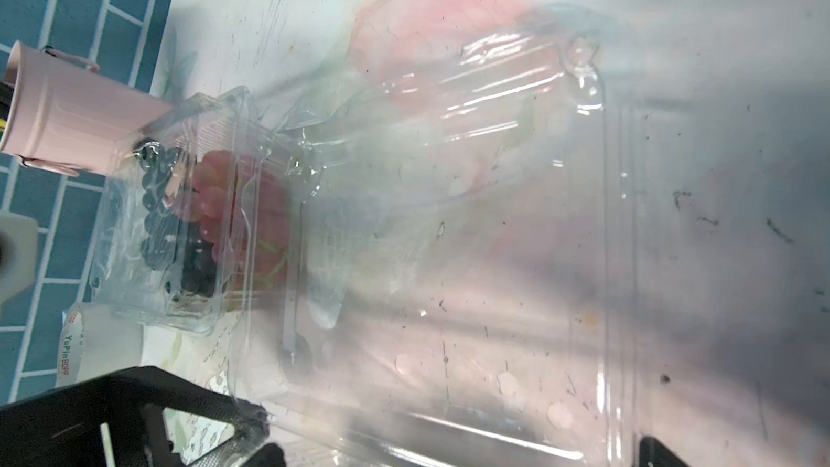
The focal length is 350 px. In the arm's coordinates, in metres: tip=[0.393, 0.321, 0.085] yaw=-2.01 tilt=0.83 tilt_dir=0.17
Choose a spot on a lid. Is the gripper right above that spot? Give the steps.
Lid: pixel (486, 309)
Going straight down, the gripper lands at: (534, 403)
Error right in the image: about -0.022 m
Error up in the image: about 0.038 m
Image right, in the arm's axes = (cos(yaw), sin(yaw)) = (cos(-2.01), sin(-2.01)) = (-0.425, -0.905)
Image up, in the arm's axes = (-sin(yaw), cos(yaw)) = (0.905, -0.425)
Move = error right * image right + error up * image up = -0.022 * (-0.425, -0.905) + 0.038 * (0.905, -0.425) = (0.044, 0.004) m
Goal = tip + move = (0.393, 0.321) + (0.044, 0.004) = (0.437, 0.325) m
Length of the move = sqrt(0.044^2 + 0.004^2) = 0.044 m
Lined up (within 0.02 m)? 0.044 >= 0.02, so no
